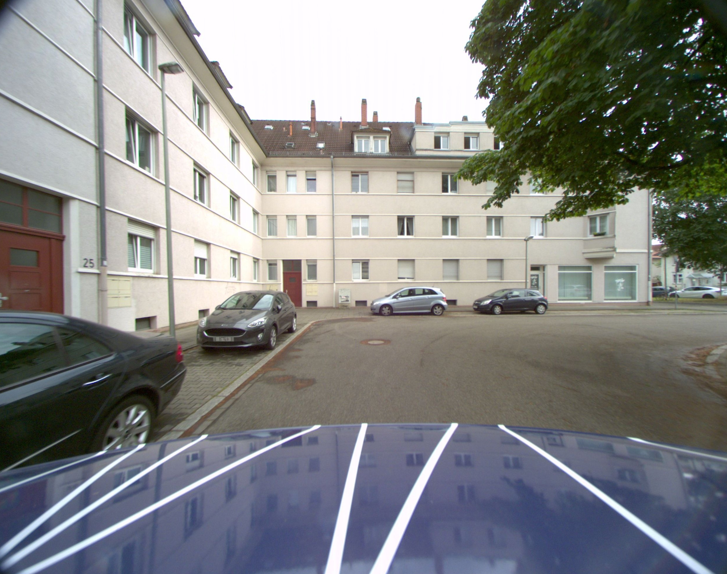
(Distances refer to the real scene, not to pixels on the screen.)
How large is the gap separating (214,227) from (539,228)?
20153mm

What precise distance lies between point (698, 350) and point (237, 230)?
17532 millimetres

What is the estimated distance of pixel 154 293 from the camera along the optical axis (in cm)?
828

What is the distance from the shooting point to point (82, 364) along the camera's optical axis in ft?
6.98

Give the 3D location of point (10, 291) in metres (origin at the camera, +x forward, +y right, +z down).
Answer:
(4.92, -6.45, 0.08)

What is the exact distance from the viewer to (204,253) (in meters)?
11.3

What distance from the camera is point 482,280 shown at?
724 inches

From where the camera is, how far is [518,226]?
1847 centimetres

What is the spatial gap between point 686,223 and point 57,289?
39080 mm

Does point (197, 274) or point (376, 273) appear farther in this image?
point (376, 273)

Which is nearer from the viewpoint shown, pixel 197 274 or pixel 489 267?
pixel 197 274

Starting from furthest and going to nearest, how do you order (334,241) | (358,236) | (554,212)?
(358,236) > (334,241) > (554,212)

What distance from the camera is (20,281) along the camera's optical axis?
5.08 m

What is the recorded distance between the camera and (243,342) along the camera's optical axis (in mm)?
5871

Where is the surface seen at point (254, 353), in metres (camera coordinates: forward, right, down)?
(6.01, -2.45, 1.50)

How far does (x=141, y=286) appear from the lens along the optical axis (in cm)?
778

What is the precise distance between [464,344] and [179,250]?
9.98m

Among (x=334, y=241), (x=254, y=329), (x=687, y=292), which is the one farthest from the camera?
(x=687, y=292)

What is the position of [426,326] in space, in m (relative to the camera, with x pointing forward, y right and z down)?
(10.89, 2.57, 1.63)

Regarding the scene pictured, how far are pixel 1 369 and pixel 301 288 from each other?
1617 cm

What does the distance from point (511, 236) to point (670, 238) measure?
17144mm

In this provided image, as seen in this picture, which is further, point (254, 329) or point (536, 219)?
point (536, 219)

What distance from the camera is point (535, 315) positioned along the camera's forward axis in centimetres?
1482
